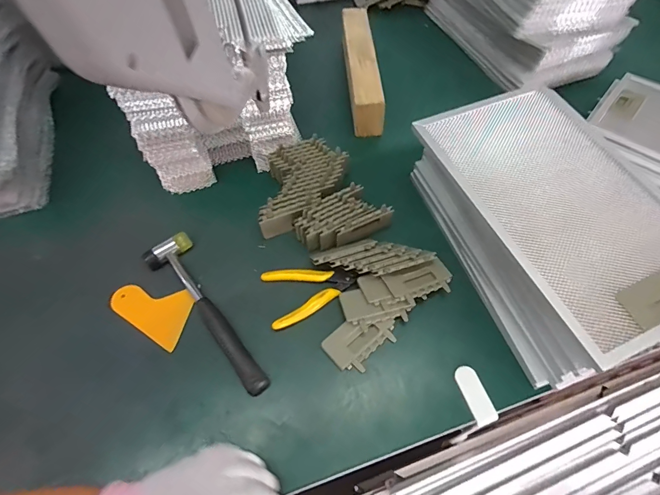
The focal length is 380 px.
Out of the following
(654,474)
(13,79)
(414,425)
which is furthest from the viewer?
(13,79)

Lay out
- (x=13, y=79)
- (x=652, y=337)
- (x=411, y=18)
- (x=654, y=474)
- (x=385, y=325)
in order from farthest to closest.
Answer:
(x=411, y=18) > (x=13, y=79) > (x=654, y=474) > (x=385, y=325) > (x=652, y=337)

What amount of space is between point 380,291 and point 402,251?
0.06m

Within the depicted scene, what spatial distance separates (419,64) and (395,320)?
0.52 m

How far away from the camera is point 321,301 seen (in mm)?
470

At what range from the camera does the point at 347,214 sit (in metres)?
0.49

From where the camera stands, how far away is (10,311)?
1.811 feet

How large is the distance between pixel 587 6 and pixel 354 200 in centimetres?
50.3

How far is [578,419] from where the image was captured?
511mm

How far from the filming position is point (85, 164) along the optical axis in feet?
2.03

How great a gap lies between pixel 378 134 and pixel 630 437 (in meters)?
0.58

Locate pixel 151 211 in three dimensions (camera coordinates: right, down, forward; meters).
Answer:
(-0.268, -0.055, 0.594)

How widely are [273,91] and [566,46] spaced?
504 millimetres

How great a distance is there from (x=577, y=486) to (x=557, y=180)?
0.41m

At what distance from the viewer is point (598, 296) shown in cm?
34.4

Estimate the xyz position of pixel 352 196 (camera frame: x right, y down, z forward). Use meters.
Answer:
(0.032, -0.070, 0.514)

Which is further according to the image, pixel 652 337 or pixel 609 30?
pixel 609 30

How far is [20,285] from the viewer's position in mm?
556

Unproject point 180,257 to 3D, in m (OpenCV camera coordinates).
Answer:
(-0.196, 0.014, 0.519)

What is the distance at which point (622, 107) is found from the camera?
0.58m

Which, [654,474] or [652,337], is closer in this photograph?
[652,337]

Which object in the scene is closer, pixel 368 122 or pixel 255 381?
pixel 255 381

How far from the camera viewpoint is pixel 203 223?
564 mm
